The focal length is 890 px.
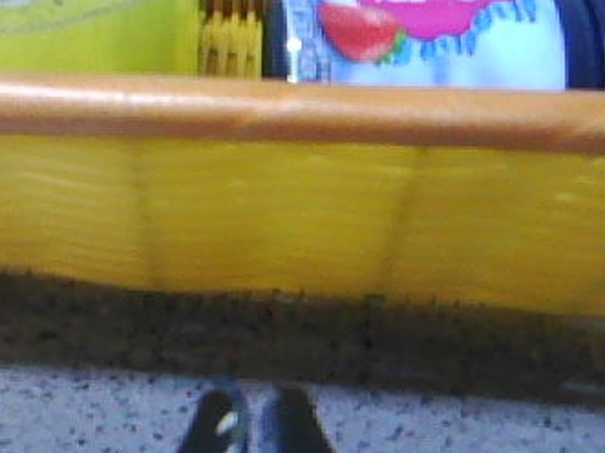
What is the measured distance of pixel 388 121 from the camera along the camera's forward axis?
0.408 feet

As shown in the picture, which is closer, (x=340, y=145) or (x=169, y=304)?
(x=340, y=145)

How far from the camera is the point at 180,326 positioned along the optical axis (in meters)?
0.189

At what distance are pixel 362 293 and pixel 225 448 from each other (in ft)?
0.271

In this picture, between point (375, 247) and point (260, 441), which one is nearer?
point (260, 441)

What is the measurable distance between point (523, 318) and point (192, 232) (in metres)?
0.081

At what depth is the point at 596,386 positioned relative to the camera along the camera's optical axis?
0.604 feet

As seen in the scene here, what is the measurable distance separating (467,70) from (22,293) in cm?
10.7

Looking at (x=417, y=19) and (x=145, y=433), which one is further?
(x=417, y=19)

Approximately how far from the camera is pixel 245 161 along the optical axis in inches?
5.23

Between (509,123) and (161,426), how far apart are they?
0.286 ft

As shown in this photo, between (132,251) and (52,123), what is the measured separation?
41 millimetres

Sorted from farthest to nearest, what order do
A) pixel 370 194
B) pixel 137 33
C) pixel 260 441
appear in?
pixel 137 33, pixel 370 194, pixel 260 441

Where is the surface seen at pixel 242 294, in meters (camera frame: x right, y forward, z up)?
(-0.013, 0.196, -0.015)

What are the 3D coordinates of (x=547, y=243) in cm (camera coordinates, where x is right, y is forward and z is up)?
(4.0, 15.2, -0.3)

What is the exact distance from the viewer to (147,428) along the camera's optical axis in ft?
0.550

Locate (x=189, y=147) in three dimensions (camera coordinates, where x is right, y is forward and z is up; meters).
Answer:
(-0.017, 0.130, 0.012)

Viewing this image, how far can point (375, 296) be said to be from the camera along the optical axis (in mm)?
179

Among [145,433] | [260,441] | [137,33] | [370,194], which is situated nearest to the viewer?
[260,441]

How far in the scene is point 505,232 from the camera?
0.149 metres

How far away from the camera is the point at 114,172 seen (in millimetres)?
138

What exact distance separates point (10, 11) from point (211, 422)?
0.360ft

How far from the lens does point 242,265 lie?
0.165 metres
